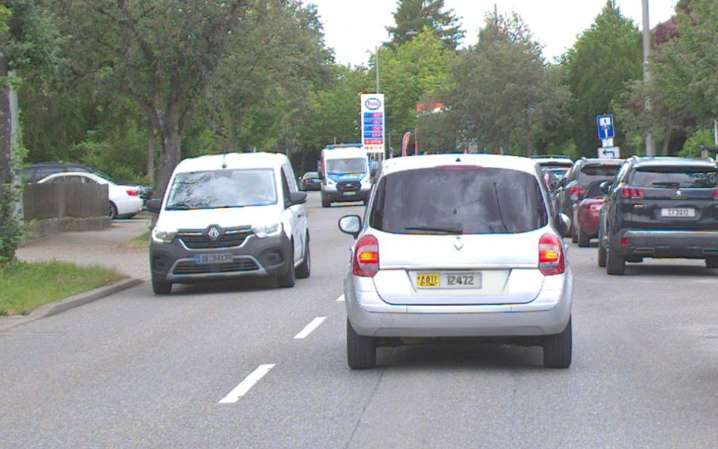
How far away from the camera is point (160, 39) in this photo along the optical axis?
51.2 m

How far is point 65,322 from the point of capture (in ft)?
91.3

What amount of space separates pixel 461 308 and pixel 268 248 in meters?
15.4

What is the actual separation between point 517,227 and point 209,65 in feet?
118

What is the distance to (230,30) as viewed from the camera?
51.8 metres

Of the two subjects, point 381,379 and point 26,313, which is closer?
point 381,379

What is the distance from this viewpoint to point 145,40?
177 ft

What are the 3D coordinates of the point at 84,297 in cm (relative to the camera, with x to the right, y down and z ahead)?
(-330, 87, 3096)

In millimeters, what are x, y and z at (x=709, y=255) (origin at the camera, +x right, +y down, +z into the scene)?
(4693, 416, 34093)

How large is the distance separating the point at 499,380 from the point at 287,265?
49.4ft

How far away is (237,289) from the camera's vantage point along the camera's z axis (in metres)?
33.3

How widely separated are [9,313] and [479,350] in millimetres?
11265

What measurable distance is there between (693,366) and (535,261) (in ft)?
7.46

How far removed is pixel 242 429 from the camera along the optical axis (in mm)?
15194

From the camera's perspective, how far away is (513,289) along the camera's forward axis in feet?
58.0

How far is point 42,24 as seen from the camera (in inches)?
1391

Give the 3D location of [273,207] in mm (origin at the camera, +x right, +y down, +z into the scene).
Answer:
(-1117, -215, 33553)

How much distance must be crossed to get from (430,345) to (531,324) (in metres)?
0.72

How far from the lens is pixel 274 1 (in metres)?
53.1
